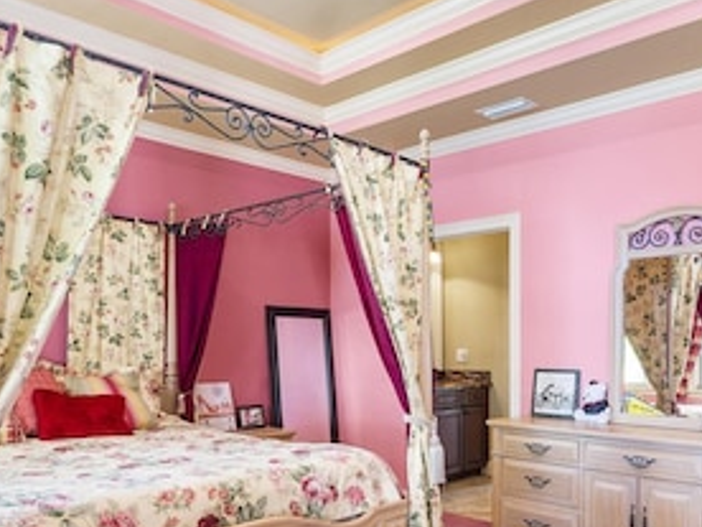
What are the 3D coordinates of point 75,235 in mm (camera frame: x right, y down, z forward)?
(-782, -63, 1967)

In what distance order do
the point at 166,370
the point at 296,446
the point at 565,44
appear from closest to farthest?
the point at 296,446 < the point at 565,44 < the point at 166,370

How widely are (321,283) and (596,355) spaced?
98.1 inches

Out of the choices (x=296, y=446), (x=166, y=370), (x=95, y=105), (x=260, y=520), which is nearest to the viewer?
(x=95, y=105)

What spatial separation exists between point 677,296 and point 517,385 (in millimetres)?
1221

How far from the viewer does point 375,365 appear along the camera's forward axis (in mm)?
5536

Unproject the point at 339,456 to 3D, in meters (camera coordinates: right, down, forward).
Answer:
(-0.05, 0.91, 3.00)

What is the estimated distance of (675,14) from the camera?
11.3 feet

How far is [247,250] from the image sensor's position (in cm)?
534

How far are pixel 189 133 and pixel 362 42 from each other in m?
1.49

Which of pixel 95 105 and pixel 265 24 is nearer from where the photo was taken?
pixel 95 105

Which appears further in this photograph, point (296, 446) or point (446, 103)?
point (446, 103)

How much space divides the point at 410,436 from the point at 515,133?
2.60m

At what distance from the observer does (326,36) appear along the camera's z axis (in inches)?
178

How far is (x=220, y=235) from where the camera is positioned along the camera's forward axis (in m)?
4.86

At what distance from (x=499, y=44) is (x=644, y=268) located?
1.58 meters

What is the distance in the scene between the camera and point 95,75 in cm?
210

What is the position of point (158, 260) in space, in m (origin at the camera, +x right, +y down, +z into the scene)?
(-1.32, 0.02, 4.72)

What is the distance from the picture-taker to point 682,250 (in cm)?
393

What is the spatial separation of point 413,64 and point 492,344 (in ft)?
11.3

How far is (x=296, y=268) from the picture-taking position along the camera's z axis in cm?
567

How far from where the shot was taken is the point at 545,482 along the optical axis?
3798 millimetres

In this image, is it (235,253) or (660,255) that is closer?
(660,255)
